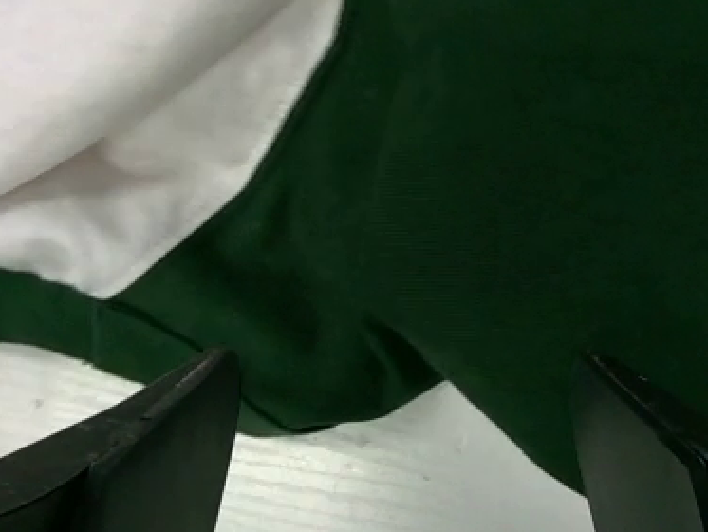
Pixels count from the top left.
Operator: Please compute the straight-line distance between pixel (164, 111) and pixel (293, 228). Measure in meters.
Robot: 0.044
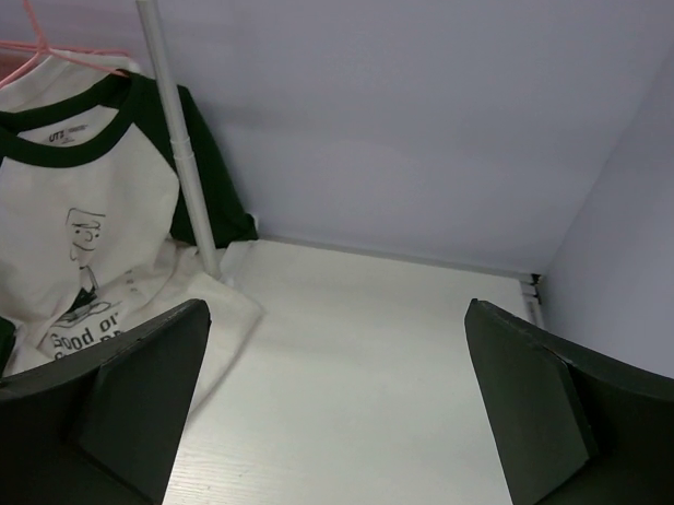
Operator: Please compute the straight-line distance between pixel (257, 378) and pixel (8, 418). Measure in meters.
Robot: 0.553
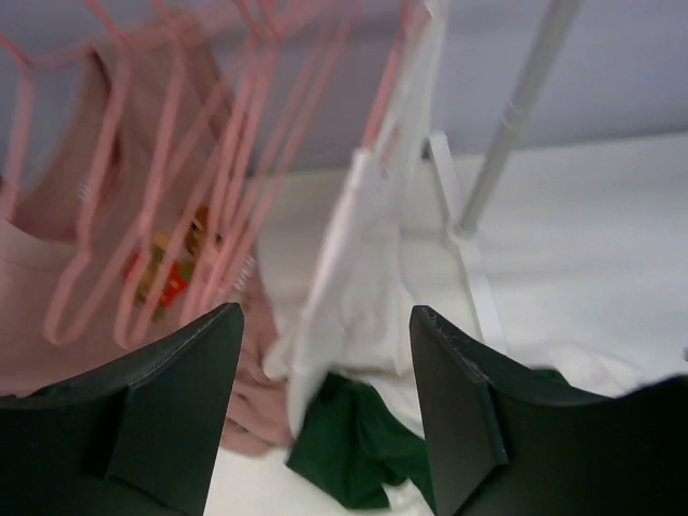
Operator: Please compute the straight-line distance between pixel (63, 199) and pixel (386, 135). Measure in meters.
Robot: 0.259
